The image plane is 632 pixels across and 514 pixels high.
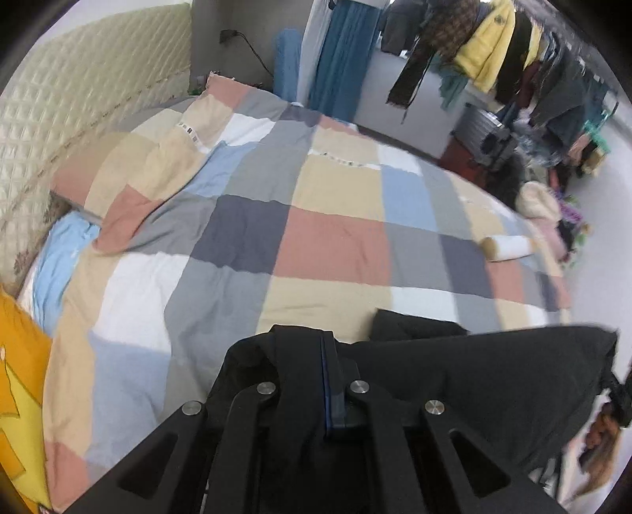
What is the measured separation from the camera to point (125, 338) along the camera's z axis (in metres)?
0.300

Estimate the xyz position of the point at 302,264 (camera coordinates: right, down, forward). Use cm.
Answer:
(-1.7, -2.1, 45.9)

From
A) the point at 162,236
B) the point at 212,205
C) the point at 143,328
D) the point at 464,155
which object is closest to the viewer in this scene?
the point at 143,328

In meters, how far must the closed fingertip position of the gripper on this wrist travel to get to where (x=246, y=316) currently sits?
0.271

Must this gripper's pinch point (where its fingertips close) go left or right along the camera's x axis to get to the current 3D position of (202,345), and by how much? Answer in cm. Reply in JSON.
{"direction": "left", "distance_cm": 16.0}

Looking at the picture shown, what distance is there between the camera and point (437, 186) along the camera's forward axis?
74.5 centimetres

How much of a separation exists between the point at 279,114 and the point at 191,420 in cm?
94.2

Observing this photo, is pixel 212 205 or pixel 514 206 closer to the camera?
pixel 212 205

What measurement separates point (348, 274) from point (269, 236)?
17.2 centimetres

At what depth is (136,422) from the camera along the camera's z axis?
0.244m

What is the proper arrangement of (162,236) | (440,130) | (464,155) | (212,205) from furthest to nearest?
(440,130) > (464,155) > (212,205) > (162,236)

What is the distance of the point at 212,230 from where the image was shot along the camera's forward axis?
44.7 cm

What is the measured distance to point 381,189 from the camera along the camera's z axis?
0.646 metres

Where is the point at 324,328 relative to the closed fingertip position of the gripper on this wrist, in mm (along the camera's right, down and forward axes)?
(21, 54, 273)

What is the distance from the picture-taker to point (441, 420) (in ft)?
0.205

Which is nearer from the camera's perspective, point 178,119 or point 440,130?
point 178,119

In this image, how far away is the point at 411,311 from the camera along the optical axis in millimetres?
460

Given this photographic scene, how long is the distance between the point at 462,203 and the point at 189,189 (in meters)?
0.867

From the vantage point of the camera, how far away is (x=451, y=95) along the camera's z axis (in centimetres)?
111.6

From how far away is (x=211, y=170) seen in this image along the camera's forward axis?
53.9 centimetres

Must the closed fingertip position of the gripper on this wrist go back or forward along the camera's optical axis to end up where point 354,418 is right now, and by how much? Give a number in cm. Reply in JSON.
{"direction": "back", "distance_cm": 5.7}

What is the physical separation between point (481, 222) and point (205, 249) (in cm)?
86.5

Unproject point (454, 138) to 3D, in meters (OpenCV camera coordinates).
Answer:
(1.354, -1.306, 1.760)

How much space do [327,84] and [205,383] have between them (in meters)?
2.137

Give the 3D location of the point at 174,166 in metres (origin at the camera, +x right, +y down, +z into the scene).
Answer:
(-0.333, -0.265, 0.479)

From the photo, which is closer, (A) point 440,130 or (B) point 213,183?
(B) point 213,183

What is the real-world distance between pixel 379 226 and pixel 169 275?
0.469 m
